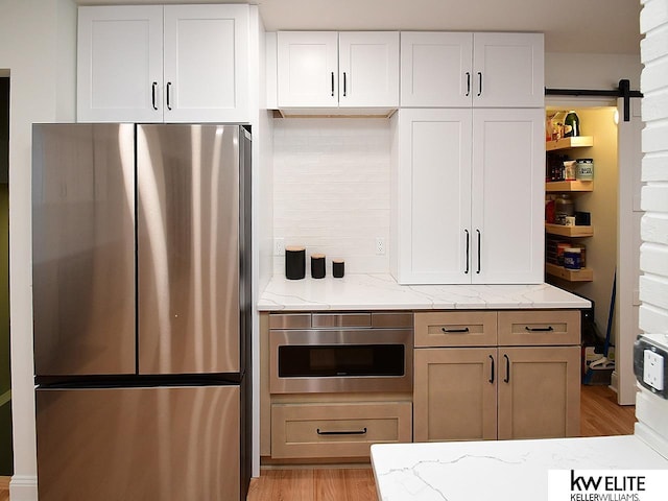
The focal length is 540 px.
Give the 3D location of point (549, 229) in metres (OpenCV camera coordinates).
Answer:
(1.87, -0.19, 4.65)

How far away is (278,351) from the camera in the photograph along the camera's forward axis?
2.73m

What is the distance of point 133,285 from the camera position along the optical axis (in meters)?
2.38

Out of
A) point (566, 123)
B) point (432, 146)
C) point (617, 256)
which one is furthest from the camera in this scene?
point (566, 123)

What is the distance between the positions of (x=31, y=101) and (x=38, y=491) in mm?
1808

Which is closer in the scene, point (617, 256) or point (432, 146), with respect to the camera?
point (432, 146)

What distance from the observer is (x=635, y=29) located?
307cm

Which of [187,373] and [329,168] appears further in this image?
[329,168]

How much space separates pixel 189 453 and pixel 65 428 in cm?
57

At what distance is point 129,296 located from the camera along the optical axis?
238cm

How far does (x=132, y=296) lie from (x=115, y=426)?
588mm

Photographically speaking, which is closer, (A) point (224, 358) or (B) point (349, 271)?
(A) point (224, 358)

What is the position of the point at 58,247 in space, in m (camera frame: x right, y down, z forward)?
(-1.22, -0.01, 2.37)

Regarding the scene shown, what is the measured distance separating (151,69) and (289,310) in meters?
1.42

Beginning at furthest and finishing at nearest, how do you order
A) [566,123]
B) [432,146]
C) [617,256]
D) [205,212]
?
[566,123]
[617,256]
[432,146]
[205,212]

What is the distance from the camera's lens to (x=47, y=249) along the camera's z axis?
237cm

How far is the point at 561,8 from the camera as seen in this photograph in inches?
109

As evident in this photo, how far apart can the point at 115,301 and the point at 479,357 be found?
1.78 meters

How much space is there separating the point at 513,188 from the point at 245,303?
1.69 m

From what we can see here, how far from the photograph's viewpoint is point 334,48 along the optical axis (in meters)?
3.07

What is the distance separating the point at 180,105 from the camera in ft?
9.00

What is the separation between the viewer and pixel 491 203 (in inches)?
123

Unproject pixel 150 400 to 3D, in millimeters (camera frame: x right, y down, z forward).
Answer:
(-824, 674, 2410)
